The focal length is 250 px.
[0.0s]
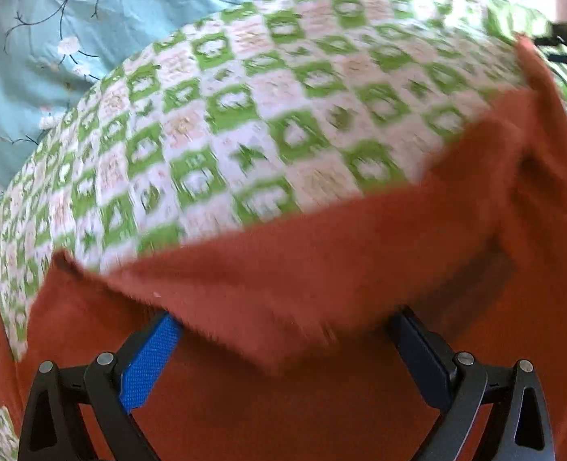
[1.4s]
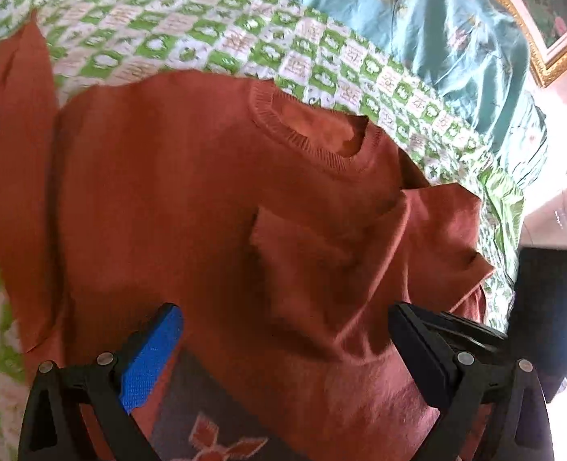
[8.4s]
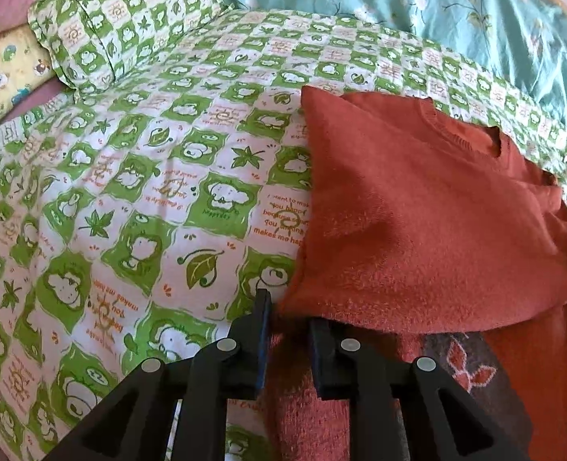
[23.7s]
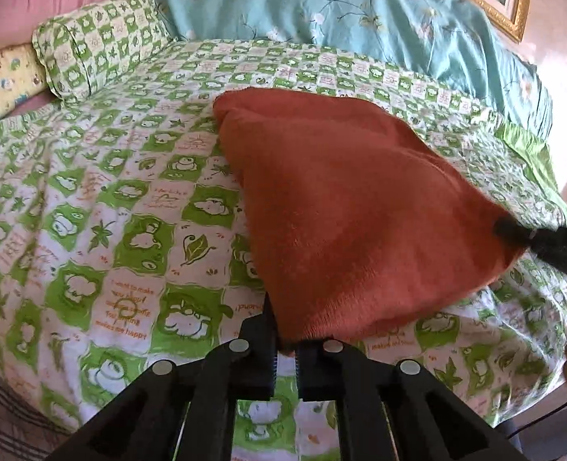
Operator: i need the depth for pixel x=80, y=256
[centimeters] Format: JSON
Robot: {"estimate_cm": 13.5}
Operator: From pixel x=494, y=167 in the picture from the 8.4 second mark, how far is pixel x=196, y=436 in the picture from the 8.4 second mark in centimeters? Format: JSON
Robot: {"estimate_cm": 33.9}
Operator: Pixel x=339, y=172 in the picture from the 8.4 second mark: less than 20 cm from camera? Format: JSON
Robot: {"estimate": true}
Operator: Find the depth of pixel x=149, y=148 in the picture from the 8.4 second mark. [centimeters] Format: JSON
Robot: {"estimate_cm": 18.1}
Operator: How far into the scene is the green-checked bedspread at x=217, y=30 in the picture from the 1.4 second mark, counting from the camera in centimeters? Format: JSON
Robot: {"estimate_cm": 22.4}
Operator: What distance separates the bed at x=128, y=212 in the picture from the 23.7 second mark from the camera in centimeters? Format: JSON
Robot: {"estimate_cm": 16.9}
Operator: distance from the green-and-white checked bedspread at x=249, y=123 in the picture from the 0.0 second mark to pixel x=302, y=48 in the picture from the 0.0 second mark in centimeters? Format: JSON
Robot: {"estimate_cm": 12.0}
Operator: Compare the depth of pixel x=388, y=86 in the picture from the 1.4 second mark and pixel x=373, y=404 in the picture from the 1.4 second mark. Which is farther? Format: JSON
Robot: {"estimate": "pixel x=388, y=86 in the picture from the 1.4 second mark"}
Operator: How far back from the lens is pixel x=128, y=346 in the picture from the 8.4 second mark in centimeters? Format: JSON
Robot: {"estimate_cm": 9.8}
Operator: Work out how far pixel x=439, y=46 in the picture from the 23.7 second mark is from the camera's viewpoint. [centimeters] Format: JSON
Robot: {"estimate_cm": 43.5}
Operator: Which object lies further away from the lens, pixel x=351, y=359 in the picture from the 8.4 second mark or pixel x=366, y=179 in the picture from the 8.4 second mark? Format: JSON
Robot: {"estimate": "pixel x=366, y=179 in the picture from the 8.4 second mark"}
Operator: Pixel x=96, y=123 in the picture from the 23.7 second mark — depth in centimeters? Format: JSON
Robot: {"estimate_cm": 26.0}
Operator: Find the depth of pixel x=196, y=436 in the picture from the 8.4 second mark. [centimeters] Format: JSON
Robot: {"estimate_cm": 4.1}
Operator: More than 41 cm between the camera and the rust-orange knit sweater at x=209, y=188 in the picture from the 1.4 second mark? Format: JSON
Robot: {"estimate": false}
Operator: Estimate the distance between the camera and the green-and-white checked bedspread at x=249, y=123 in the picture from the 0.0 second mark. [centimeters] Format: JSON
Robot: {"estimate_cm": 19.3}
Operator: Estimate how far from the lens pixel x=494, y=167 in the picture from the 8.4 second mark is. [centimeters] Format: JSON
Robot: {"estimate_cm": 20.9}
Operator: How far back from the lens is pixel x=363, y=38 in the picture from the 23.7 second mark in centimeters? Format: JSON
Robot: {"estimate_cm": 47.1}
